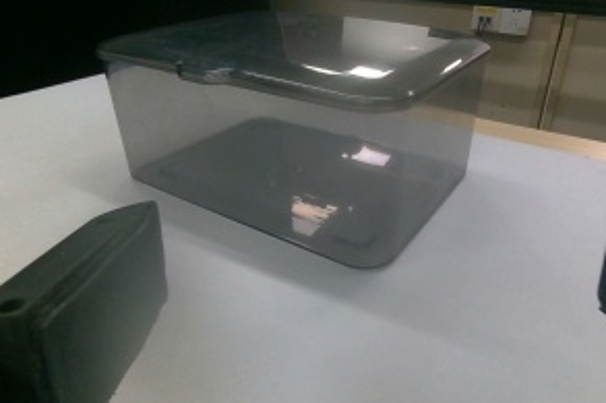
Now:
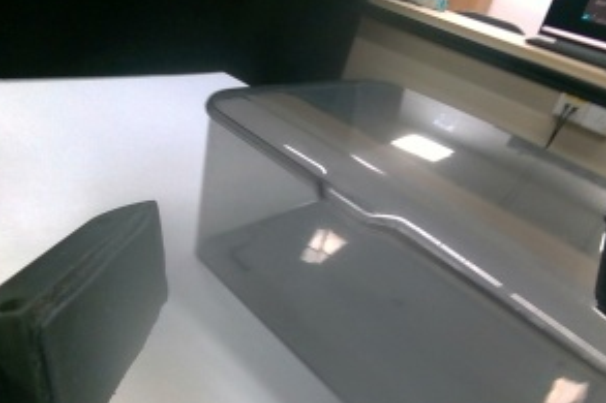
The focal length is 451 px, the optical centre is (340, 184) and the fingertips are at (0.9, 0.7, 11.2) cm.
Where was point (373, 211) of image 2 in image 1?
[210, 71]
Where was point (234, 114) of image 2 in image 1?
[118, 49]
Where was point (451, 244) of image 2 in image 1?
[265, 72]
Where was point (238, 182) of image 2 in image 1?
[154, 115]
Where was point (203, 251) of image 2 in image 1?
[138, 173]
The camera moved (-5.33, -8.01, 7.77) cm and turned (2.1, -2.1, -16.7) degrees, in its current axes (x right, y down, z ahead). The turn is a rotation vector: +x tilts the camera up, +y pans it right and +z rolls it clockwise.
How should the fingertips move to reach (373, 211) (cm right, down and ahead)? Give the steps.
Match in image 1: (210, 71)
Lens distortion: small
Corrected for the turn = (210, 71) rotated by (-2.1, 2.1, 16.7) degrees = (263, 60)
Shift in y = 60 − 211 = -151 px
Pixels from centre = 60 − 184 = -124 px
Depth = (focal length × move down − pixels from centre × move ahead) ÷ shift = (451 × (-8.01) − (-124) × 7.77) ÷ (-151) = (-3612.51 − (-963.48)) ÷ (-151) = -2649.03 ÷ (-151) = 17.5 cm
Right of the camera = (x − centre x) × depth ÷ focal length = (373 − 340) × 17.5 ÷ 451 = 1.3 cm
Down from the camera = (y − centre y) × depth ÷ focal length = (211 − 184) × 17.5 ÷ 451 = 1.0 cm
From the fingertips = (right, down, depth) − fingertips = (1.3, 1.0, 17.5) − (0.9, 0.7, 11.2) = (0.4, 0.3, 6.3) cm
Would the fingertips close on that exact spot? no
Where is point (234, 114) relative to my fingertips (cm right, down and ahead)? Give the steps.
Match in image 1: (118, 49)
Lens distortion: small
Corrected for the turn = (118, 49) rotated by (-2.1, 2.1, 16.7) degrees = (185, 15)
Shift in y = 15 − 114 = -99 px
Pixels from centre = 15 − 184 = -169 px
Depth = (focal length × move down − pixels from centre × move ahead) ÷ shift = (451 × (-8.01) − (-169) × 7.77) ÷ (-99) = (-3612.51 − (-1313.13)) ÷ (-99) = -2299.38 ÷ (-99) = 23.2 cm
Right of the camera = (x − centre x) × depth ÷ focal length = (234 − 340) × 23.2 ÷ 451 = -5.5 cm
Down from the camera = (y − centre y) × depth ÷ focal length = (114 − 184) × 23.2 ÷ 451 = -3.6 cm
From the fingertips = (right, down, depth) − fingertips = (-5.5, -3.6, 23.2) − (0.9, 0.7, 11.2) = (-6.4, -4.3, 12.0) cm
Would the fingertips close on that exact spot? no
